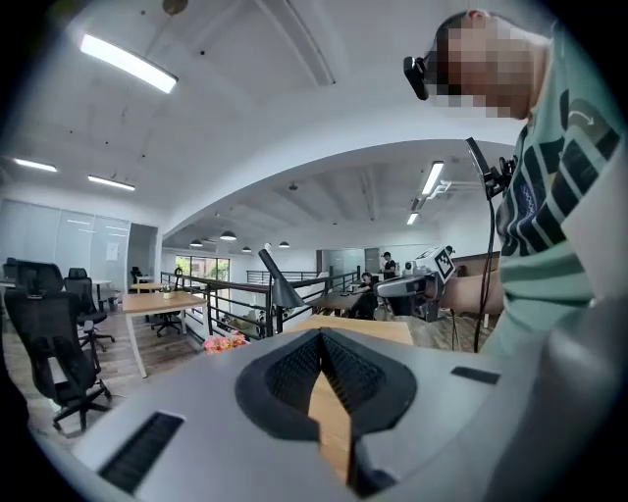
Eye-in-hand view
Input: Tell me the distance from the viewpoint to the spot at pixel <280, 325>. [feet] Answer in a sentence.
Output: It's roughly 5.0 feet from the lens.
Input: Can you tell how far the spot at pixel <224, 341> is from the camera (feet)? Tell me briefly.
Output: Close to 1.4 feet.
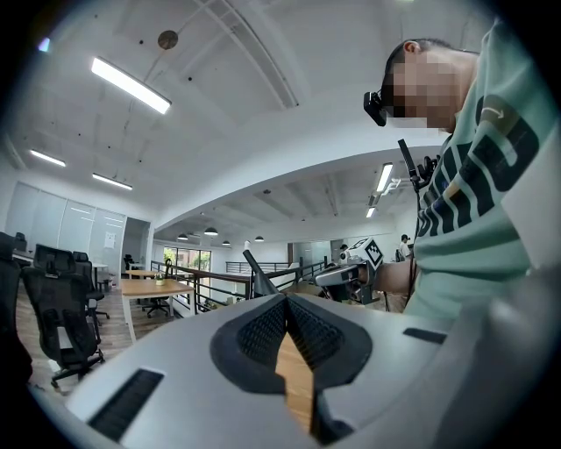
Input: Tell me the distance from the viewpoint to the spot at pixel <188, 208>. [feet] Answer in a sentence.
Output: It's roughly 8.0 feet from the lens.
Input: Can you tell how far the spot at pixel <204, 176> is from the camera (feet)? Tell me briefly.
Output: Close to 8.0 feet.
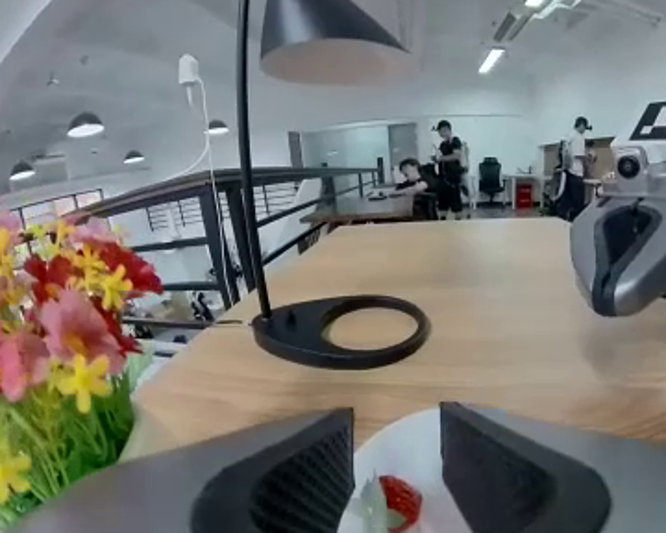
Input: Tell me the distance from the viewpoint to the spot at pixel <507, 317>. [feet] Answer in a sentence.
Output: It's roughly 1.0 feet from the lens.
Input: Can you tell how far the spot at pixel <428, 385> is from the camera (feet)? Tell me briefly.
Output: Close to 0.7 feet.
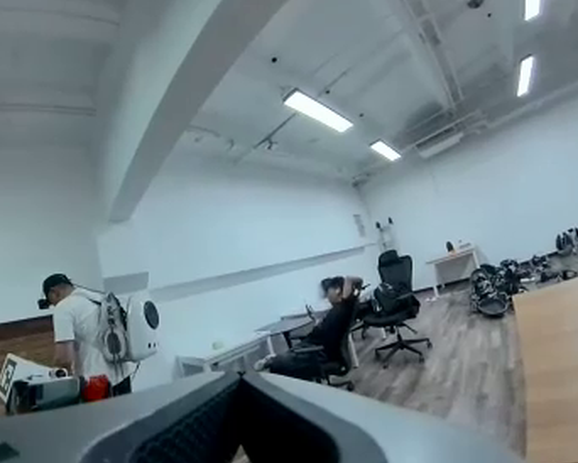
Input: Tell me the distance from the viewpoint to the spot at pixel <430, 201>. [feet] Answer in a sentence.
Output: It's roughly 18.4 feet from the lens.
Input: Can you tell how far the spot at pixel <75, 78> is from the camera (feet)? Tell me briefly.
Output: Close to 5.0 feet.
